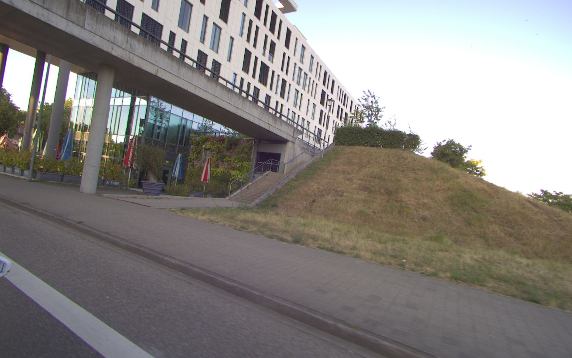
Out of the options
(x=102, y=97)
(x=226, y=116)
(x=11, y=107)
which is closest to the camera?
(x=102, y=97)

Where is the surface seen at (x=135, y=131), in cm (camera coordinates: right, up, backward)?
(-1350, 477, -2608)

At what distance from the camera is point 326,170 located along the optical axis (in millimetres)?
19658

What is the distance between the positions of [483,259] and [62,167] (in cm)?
2010

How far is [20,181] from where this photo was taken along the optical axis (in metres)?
14.9

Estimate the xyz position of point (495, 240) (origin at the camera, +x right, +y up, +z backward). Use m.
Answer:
(8.54, -2.11, -12.03)

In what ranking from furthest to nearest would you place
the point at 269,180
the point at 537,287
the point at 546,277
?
the point at 269,180 > the point at 546,277 > the point at 537,287

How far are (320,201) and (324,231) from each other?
590 centimetres

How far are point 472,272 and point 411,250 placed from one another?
2.35 metres

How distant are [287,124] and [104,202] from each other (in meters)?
15.6

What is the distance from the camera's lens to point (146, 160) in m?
17.2

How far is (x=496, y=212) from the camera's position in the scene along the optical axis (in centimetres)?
1397

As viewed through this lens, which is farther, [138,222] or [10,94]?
[10,94]

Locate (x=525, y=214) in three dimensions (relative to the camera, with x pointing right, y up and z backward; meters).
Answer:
(11.09, -1.24, -13.69)

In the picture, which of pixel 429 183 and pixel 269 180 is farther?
pixel 269 180

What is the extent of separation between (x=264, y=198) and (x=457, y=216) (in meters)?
9.67

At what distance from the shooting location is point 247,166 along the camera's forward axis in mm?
25826

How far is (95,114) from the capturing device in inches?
507

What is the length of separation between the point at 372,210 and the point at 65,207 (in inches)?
482

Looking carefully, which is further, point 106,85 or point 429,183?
point 429,183

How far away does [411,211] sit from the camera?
14.4 metres

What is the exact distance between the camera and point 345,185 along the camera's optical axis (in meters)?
17.6

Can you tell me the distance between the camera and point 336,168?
19.9 meters
